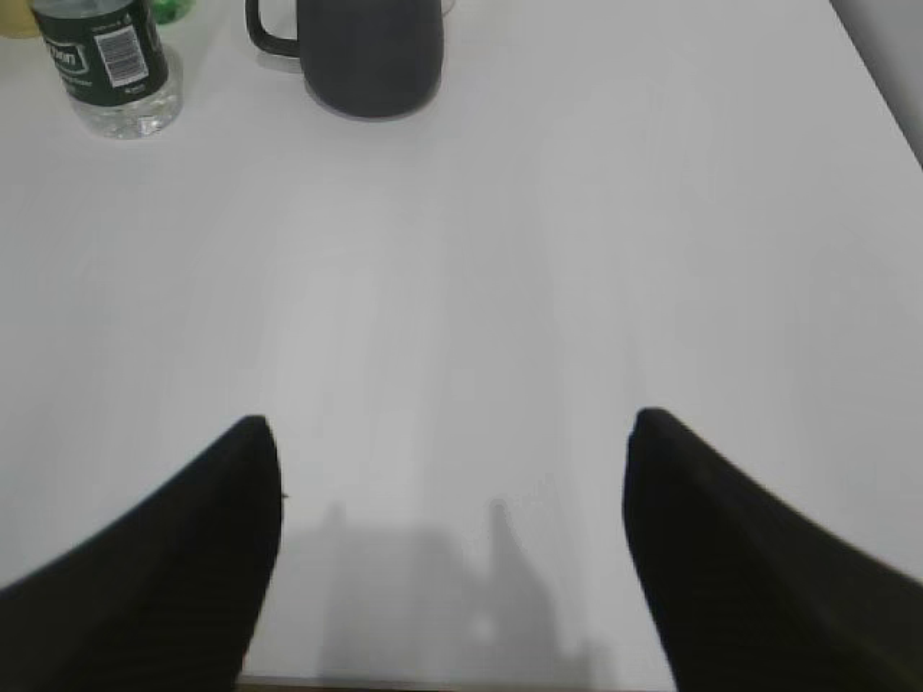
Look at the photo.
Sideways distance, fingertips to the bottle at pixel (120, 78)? 17.2 centimeters left
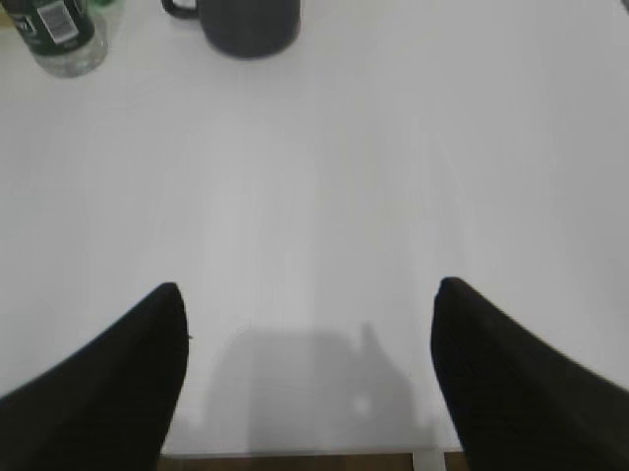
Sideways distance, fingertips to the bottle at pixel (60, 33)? 18.0 centimeters left
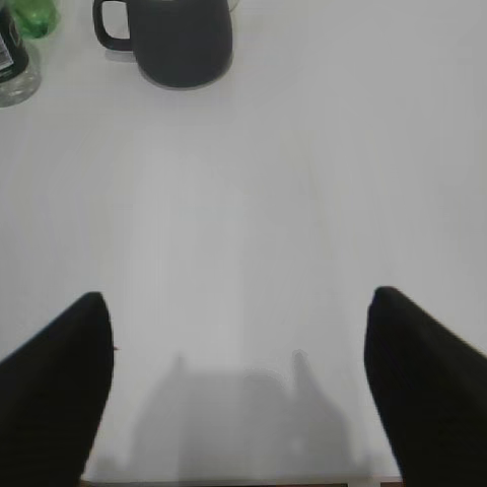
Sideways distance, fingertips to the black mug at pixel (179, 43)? 4.3 centimeters left
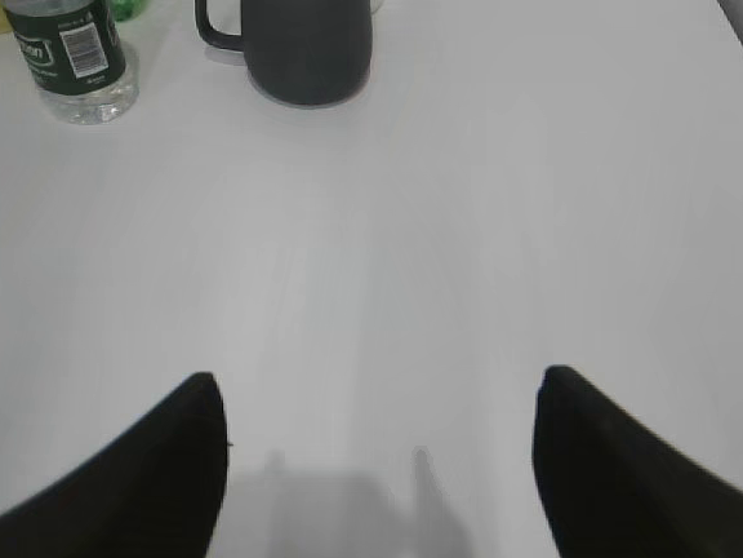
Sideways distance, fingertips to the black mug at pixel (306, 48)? 4.3 centimeters left
